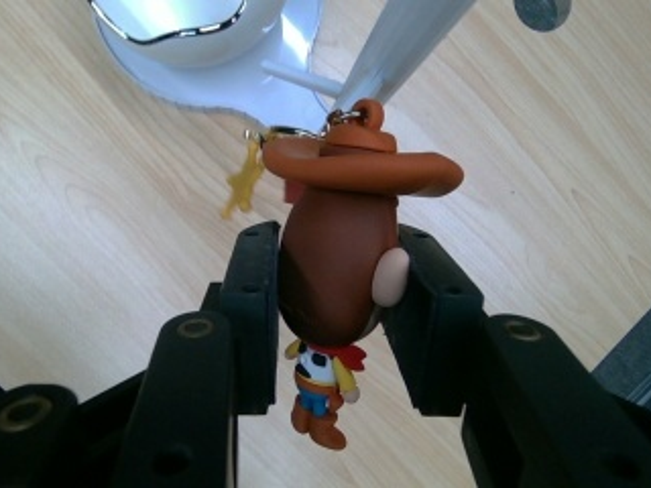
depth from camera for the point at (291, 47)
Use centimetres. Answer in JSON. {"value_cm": 33.2}
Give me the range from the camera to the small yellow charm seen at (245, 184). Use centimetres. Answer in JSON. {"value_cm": 33.2}
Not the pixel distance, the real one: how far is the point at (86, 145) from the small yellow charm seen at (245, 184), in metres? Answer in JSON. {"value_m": 0.121}
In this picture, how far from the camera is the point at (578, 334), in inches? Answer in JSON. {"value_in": 15.1}
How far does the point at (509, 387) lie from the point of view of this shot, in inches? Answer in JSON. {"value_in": 2.5}
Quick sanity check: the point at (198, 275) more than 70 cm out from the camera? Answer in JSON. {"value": false}
